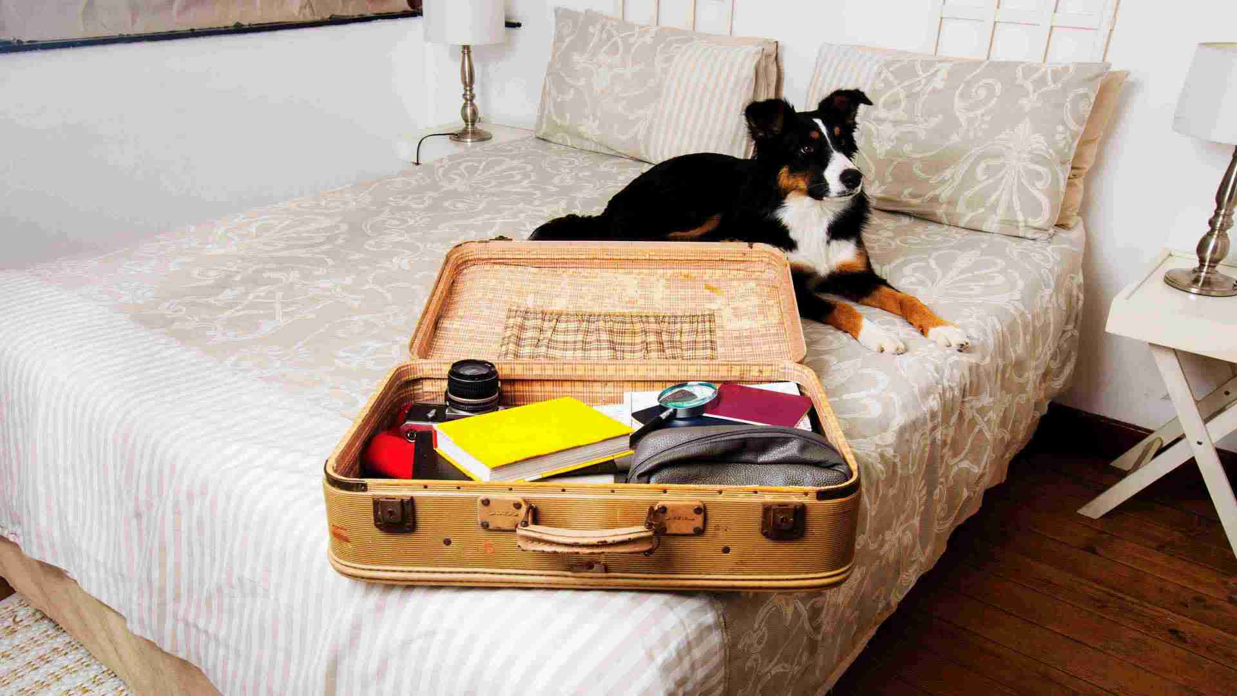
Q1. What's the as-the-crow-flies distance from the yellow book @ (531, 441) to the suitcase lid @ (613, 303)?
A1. 0.54 meters

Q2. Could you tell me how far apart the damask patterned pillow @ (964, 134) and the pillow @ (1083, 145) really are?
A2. 0.26 meters

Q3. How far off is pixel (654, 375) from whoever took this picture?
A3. 1.39 meters

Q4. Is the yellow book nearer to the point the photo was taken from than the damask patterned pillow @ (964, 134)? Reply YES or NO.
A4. YES

